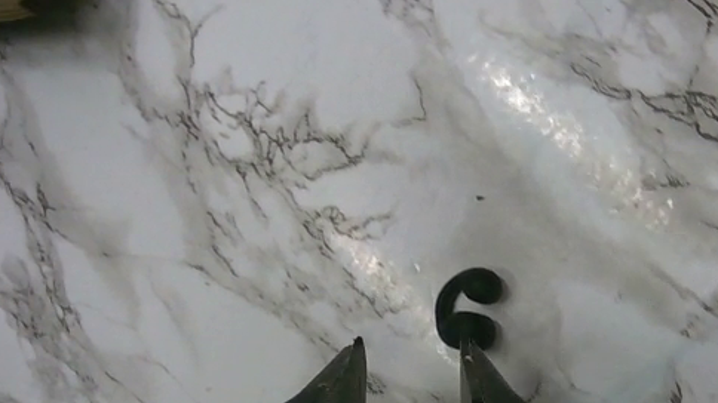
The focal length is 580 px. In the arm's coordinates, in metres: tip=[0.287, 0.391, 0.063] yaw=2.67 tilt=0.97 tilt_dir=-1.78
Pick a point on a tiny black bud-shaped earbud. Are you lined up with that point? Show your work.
Tiny black bud-shaped earbud: pixel (479, 282)
Going straight down, the gripper lands at: (469, 350)
Gap right in the picture ~ 0.005 m
Gap up in the picture ~ 0.023 m
Picture right, in the arm's axes = (cos(yaw), sin(yaw)) = (cos(2.67), sin(2.67)) = (-0.891, 0.454)
Picture up, in the arm's axes = (-sin(yaw), cos(yaw)) = (-0.454, -0.891)
Move = gap right * picture right + gap up * picture up = 0.005 * (-0.891, 0.454) + 0.023 * (-0.454, -0.891) = (-0.015, -0.018) m
New position = tip + move = (0.287, 0.391) + (-0.015, -0.018) = (0.272, 0.373) m
Length of the move = sqrt((-0.015)**2 + (-0.018)**2) = 0.023 m
Lined up (within 0.02 m)? 0.023 >= 0.02, so no
